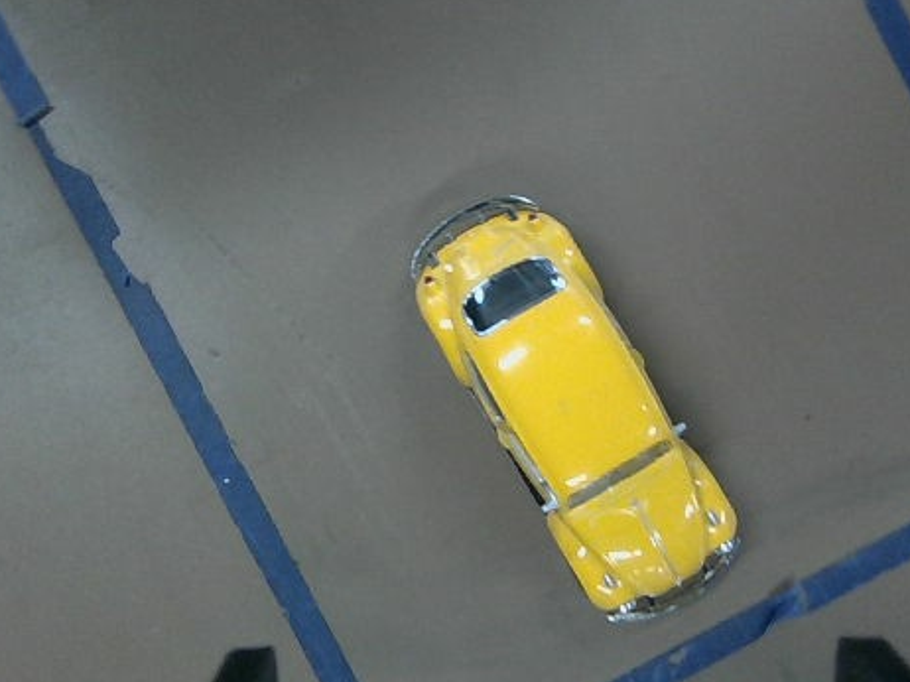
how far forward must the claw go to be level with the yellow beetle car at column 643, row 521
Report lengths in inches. 3.5
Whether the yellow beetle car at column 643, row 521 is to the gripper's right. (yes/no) Yes
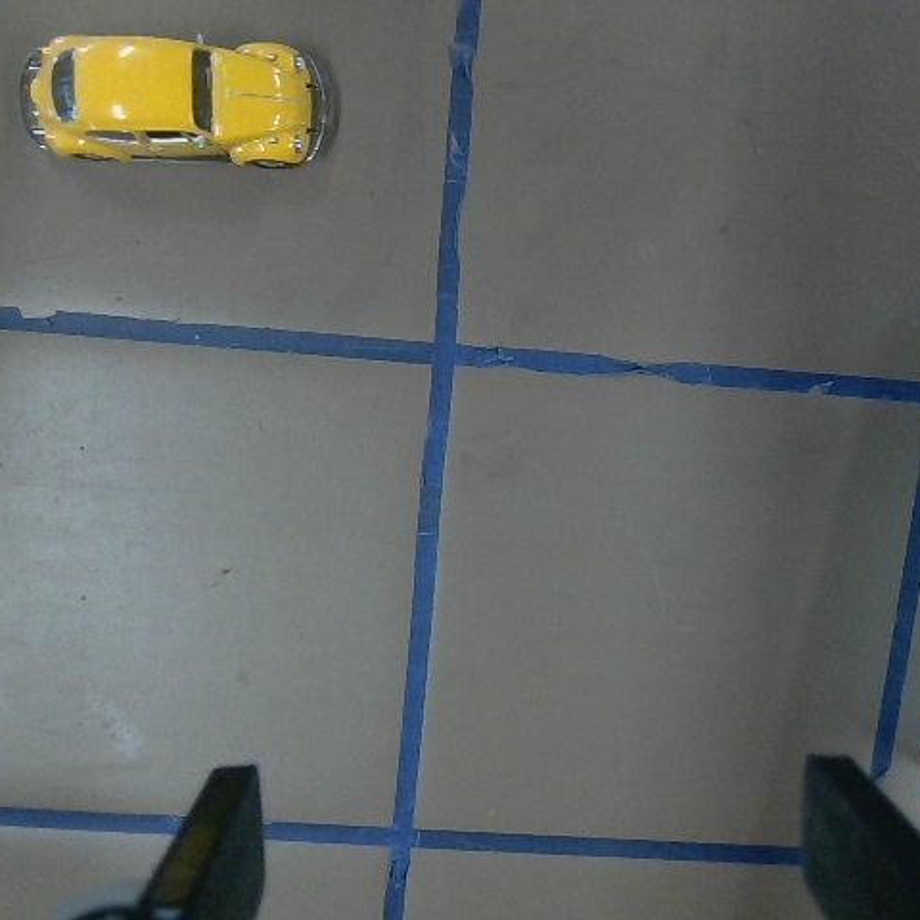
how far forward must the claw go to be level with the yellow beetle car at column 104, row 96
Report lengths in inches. 8.6
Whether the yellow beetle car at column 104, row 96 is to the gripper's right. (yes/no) No
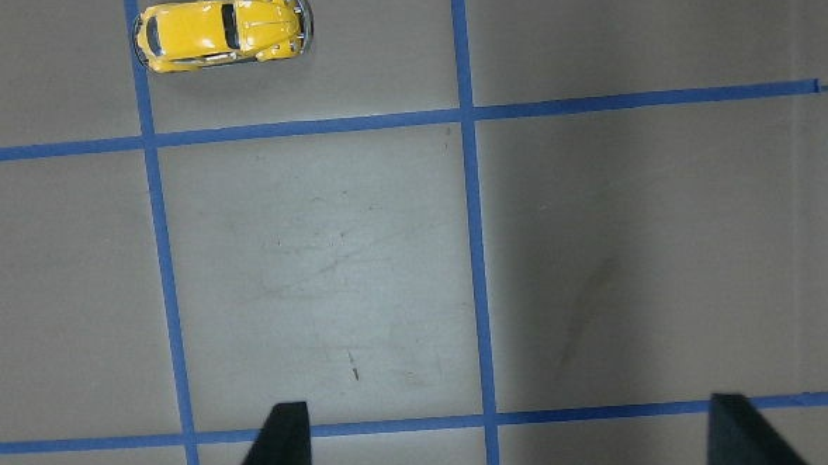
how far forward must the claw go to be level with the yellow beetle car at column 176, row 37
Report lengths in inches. 11.7
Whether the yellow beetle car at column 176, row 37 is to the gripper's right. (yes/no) No
